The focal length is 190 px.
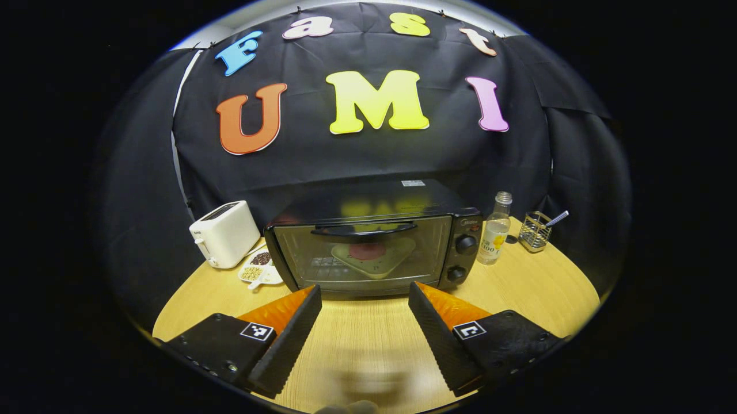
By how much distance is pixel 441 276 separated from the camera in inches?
10.43

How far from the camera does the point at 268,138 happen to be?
0.497m

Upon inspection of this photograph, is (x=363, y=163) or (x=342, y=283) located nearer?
(x=342, y=283)

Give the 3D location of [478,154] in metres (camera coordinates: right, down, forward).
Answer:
(0.401, -0.232, 0.541)

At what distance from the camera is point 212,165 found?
0.486 m

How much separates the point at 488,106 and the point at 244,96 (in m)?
0.900

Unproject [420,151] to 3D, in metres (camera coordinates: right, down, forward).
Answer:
(0.170, -0.217, 0.540)

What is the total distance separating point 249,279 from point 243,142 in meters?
0.498

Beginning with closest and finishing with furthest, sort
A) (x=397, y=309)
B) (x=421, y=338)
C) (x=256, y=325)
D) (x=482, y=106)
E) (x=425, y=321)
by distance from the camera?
(x=256, y=325), (x=425, y=321), (x=421, y=338), (x=397, y=309), (x=482, y=106)

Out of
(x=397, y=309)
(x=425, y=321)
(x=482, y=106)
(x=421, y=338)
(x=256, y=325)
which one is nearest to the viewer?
(x=256, y=325)

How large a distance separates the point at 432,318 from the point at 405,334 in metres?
0.199

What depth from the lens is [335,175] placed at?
1.815 ft

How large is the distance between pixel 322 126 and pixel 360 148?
145mm

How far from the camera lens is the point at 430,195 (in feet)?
0.979

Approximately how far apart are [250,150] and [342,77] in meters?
0.417

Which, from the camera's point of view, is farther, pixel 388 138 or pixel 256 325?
pixel 388 138

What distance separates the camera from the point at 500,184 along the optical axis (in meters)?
0.581

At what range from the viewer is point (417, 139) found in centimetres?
52.8

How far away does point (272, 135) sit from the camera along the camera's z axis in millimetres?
496

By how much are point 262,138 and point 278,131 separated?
60 mm

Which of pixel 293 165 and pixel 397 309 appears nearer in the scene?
pixel 397 309

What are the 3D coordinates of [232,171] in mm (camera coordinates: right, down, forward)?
(-479, -164, 514)

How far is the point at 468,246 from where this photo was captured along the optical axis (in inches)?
8.96
